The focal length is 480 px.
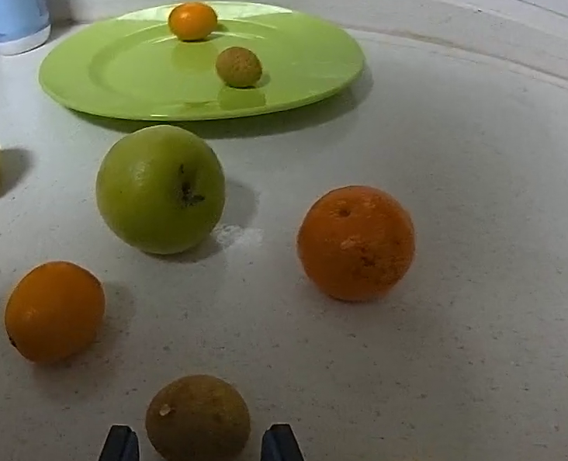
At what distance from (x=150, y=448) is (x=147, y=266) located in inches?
3.02

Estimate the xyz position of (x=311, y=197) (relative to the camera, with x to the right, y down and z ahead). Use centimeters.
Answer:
(1.3, -1.5, 22.2)

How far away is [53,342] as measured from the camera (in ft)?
0.44

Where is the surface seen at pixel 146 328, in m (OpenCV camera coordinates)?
(-0.048, 0.034, 0.161)

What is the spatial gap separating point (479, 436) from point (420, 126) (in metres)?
0.20

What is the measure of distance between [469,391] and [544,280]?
79mm

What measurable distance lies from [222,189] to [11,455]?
12.1 centimetres

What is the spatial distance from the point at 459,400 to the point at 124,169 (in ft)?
0.47

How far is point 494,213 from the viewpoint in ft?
0.75

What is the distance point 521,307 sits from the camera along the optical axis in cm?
18.4

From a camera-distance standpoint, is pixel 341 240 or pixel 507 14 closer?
pixel 341 240

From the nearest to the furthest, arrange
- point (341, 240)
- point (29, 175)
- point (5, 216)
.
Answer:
point (341, 240), point (5, 216), point (29, 175)

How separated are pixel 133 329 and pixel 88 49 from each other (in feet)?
0.83

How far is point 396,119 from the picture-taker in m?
0.29

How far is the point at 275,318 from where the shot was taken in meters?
0.17

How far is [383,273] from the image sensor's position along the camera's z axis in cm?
15.9

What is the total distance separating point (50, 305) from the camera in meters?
0.13

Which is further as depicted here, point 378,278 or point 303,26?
point 303,26

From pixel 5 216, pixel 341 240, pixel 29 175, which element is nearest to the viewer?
pixel 341 240

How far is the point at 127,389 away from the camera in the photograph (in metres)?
0.14

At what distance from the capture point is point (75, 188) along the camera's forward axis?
0.716 feet

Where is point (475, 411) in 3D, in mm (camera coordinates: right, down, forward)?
(68, 58, 147)

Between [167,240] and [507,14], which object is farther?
[507,14]
